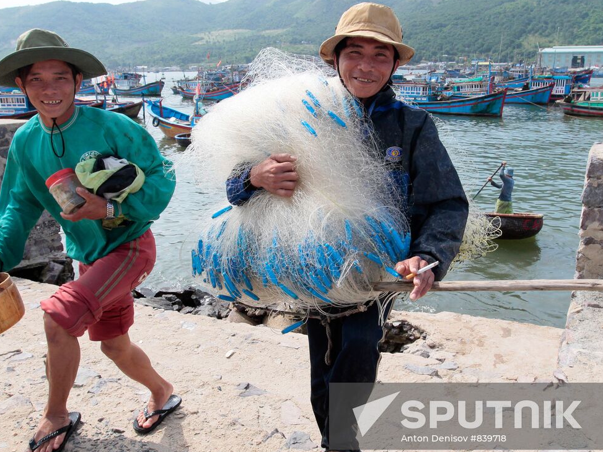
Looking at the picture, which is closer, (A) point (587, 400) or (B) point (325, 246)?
(B) point (325, 246)

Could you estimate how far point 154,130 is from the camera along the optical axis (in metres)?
31.7

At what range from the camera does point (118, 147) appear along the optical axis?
2.16m

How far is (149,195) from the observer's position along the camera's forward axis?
210 centimetres

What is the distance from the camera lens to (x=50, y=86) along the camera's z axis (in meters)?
2.09

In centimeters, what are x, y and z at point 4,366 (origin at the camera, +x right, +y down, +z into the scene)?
(-177, 84, 300)

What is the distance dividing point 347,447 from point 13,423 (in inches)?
63.5

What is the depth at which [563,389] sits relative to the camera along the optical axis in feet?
9.22

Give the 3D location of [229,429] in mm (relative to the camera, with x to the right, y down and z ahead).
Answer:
(-353, 999, 2480)

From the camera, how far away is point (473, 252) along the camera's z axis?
231 centimetres

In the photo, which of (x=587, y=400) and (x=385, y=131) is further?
(x=587, y=400)

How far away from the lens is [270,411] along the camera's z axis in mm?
2690

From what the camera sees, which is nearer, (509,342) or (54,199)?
(54,199)

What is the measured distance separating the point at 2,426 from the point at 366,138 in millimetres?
2154

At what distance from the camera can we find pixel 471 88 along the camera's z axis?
145ft

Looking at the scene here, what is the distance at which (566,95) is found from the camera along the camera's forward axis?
4052 cm

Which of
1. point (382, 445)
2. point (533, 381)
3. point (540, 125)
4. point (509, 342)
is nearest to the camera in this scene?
point (382, 445)

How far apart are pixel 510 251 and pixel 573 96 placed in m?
31.8

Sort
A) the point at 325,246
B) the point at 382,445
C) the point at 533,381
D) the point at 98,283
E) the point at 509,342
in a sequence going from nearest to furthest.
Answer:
the point at 325,246
the point at 98,283
the point at 382,445
the point at 533,381
the point at 509,342

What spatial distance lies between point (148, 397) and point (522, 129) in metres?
30.4

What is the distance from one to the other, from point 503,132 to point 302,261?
29.3m

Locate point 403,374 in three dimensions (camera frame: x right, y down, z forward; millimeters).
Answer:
(654, 955, 3256)

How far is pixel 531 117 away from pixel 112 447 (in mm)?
36639
